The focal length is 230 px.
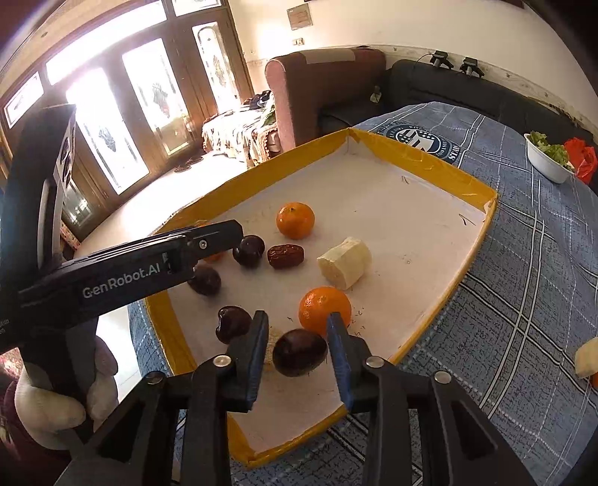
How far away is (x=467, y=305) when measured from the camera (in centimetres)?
14.9

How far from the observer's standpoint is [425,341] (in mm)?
141

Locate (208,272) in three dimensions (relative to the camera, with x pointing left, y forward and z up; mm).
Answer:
(73, 182, -12)

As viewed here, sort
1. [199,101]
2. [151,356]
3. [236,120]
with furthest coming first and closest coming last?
1. [199,101]
2. [236,120]
3. [151,356]

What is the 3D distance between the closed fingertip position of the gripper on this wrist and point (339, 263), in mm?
55

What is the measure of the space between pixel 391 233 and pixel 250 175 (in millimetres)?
167

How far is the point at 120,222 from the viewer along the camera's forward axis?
197.2cm

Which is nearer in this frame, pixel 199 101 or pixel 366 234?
pixel 366 234

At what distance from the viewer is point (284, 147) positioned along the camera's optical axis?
142.1 cm

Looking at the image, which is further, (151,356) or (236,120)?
(236,120)

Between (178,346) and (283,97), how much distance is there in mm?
1349

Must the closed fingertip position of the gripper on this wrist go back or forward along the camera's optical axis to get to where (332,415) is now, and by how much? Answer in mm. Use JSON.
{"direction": "back", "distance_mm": 38}

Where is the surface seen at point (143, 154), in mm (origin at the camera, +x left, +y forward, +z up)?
(1899, 2188, 1299)

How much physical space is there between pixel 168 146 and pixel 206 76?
107.1 cm

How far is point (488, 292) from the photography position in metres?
0.149

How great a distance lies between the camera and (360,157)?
294 millimetres

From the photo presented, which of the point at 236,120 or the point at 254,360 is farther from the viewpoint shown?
the point at 236,120

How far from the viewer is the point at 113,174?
6.658 ft

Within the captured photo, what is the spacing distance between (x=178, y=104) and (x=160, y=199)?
134.6 centimetres

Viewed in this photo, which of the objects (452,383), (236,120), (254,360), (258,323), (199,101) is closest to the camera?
(452,383)

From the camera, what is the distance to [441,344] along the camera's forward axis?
135 millimetres

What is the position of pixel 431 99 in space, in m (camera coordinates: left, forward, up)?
(-0.845, 0.986, 0.992)

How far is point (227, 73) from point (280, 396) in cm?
344.2

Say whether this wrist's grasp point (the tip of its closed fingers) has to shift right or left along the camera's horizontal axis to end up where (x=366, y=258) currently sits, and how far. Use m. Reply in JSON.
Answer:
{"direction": "right", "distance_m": 0.052}

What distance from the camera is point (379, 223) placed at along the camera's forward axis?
0.217 m

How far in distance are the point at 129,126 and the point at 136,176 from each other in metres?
0.675

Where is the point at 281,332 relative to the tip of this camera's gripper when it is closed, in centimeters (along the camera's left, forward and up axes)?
(1.2, 3.3, -1.8)
